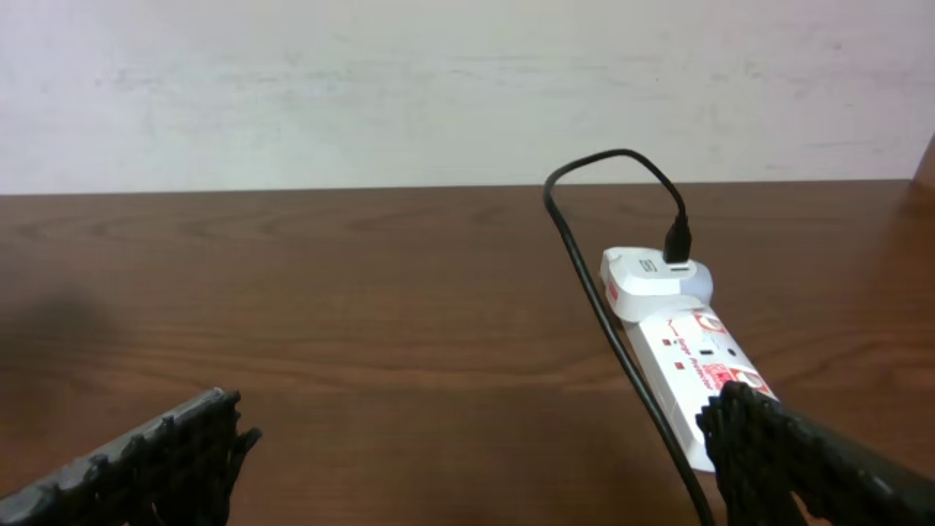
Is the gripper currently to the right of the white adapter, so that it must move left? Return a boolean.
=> false
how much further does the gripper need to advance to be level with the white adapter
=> around 185 mm
